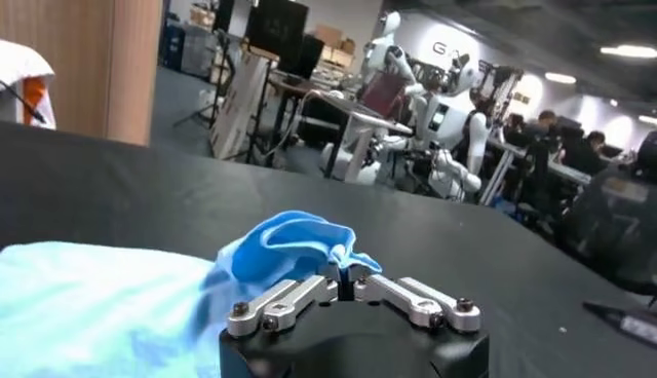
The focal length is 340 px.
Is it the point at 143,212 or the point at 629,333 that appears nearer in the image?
the point at 143,212

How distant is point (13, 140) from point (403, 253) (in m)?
0.539

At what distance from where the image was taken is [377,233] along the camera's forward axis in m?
0.550

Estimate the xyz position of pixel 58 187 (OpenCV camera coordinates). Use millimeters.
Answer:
(-297, -5, 363)

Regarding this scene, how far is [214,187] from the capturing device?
49.0cm

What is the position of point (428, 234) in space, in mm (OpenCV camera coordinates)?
(180, 79, 626)

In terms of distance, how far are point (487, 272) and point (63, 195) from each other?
0.602 m

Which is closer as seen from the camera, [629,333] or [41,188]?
[41,188]

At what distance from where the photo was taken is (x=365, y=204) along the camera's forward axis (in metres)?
0.649

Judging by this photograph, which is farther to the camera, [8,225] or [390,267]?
[390,267]

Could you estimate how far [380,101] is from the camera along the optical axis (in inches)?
82.16

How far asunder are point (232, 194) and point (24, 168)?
0.233m

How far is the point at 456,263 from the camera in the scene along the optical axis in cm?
55.4

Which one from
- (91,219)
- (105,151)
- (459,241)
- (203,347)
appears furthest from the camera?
(459,241)

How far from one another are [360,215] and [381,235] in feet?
0.205

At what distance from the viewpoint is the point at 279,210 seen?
503mm

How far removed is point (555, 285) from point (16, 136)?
2.891 ft

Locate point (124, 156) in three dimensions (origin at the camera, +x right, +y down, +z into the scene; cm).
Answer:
(-29.6, -5.1, 47.8)

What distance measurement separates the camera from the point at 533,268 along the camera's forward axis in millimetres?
663

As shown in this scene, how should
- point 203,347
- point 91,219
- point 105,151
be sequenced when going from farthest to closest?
point 105,151 → point 91,219 → point 203,347

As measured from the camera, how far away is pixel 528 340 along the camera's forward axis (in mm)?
420

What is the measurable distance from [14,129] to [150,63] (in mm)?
1109

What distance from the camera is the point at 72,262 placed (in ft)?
0.875
